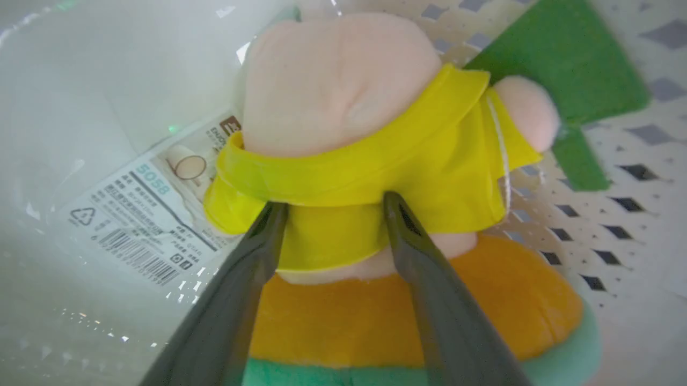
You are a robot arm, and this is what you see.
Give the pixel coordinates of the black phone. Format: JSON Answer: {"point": null}
What is the depth value of the paper label, in millimeters? Format: JSON Answer: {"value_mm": 121}
